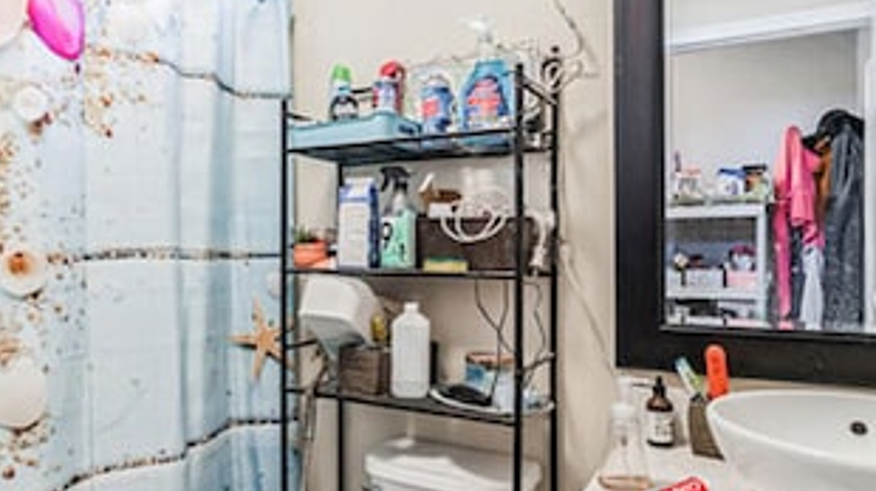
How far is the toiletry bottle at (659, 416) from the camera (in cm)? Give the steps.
Endpoints: (656, 376), (664, 448)
True span ≈ 14.4 cm
Span in the image = √((664 − 656)² + (448 − 376)²) = 72 px
Focal length ≈ 640 px
Depth = focal length × true span ÷ span in the image = 640 × 14.4 ÷ 72 = 128.0 cm
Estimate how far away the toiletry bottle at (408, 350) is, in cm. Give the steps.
Endpoints: (411, 301), (410, 399)
True span ≈ 22.2 cm
Span in the image = √((411 − 410)² + (399 − 301)²) = 98 px
Depth = focal length × true span ÷ span in the image = 640 × 22.2 ÷ 98 = 145.0 cm
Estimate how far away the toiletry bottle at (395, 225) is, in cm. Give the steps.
Endpoints: (399, 167), (397, 270)
True span ≈ 23.7 cm
Span in the image = √((399 − 397)² + (270 − 167)²) = 103 px
Depth = focal length × true span ÷ span in the image = 640 × 23.7 ÷ 103 = 147.3 cm
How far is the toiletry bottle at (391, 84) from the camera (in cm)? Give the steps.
Endpoints: (392, 59), (387, 114)
True span ≈ 13.2 cm
Span in the image = √((392 − 387)² + (114 − 59)²) = 55 px
Depth = focal length × true span ÷ span in the image = 640 × 13.2 ÷ 55 = 153.6 cm
